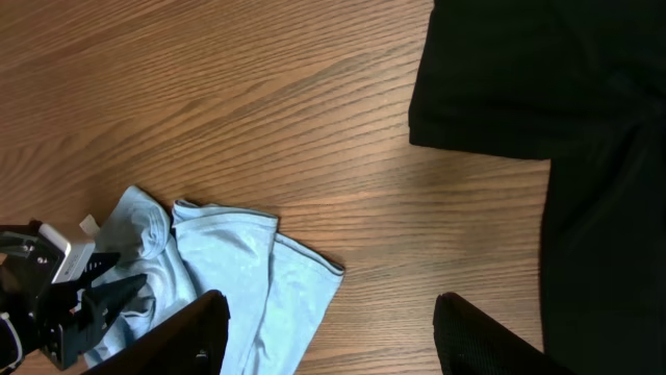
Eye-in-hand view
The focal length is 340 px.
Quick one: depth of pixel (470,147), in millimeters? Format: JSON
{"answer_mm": 277}
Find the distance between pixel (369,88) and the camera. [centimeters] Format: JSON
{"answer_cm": 29}
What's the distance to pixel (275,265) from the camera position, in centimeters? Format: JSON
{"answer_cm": 35}
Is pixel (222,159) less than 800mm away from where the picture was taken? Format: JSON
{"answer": true}
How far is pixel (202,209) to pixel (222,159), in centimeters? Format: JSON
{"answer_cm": 6}
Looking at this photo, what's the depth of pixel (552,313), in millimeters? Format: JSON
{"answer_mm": 287}
